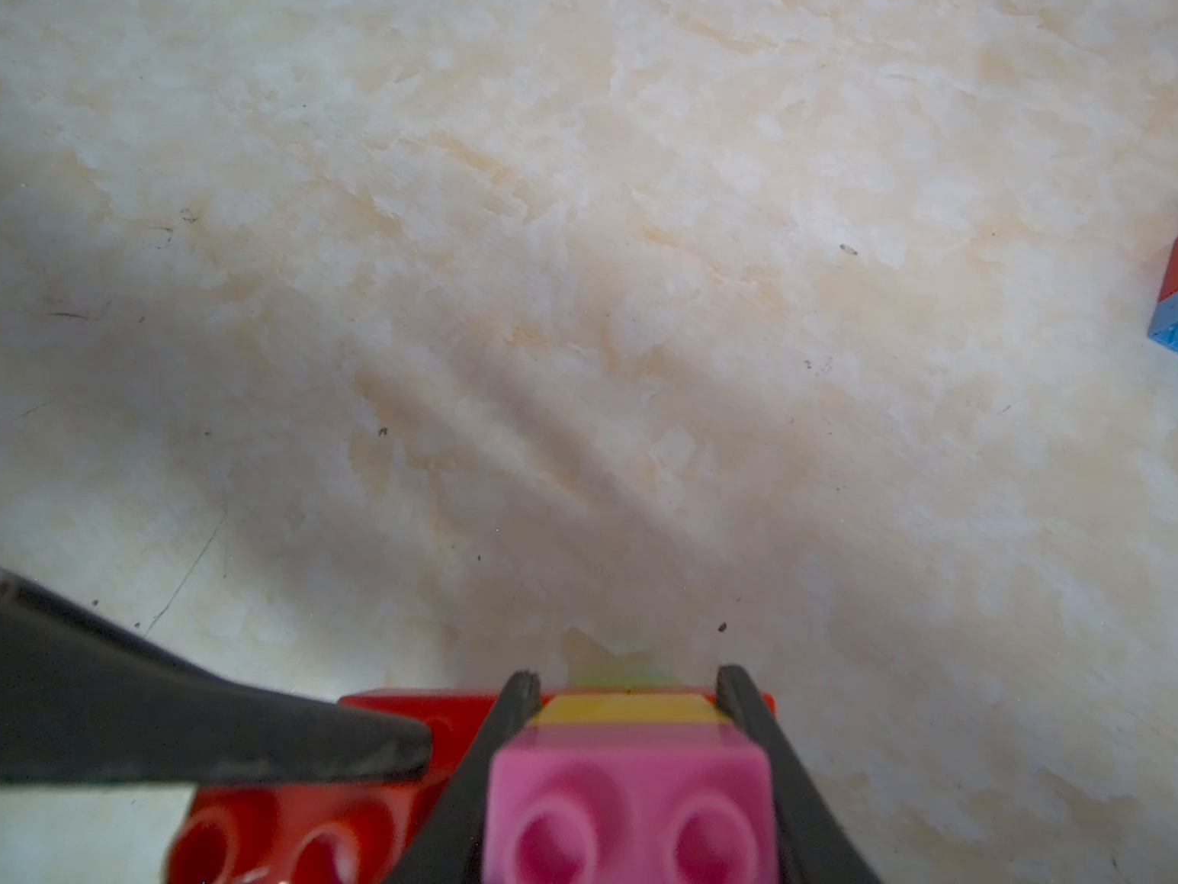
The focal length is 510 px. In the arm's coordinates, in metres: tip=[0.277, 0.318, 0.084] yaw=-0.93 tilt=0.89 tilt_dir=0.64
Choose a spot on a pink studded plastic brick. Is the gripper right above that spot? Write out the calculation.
Pink studded plastic brick: at (611, 802)
Where the gripper would land: (633, 701)
Gap right in the image ≈ -0.003 m
Gap up in the image ≈ -0.007 m
Image right, in the arm's axes = (cos(yaw), sin(yaw)) = (cos(-0.93), sin(-0.93)) = (0.598, -0.802)
Image up, in the arm's axes = (-sin(yaw), cos(yaw)) = (0.802, 0.598)
Move = gap right × image right + gap up × image up = -0.003 × (0.598, -0.802) + (-0.007) × (0.802, 0.598) = (-0.007, -0.002) m
Goal = tip + move = (0.277, 0.318) + (-0.007, -0.002) = (0.270, 0.316) m
Distance to move = √((-0.007)² + (-0.002)²) = 0.007 m
Lined up (within 0.02 m)? 0.007 < 0.02, so yes
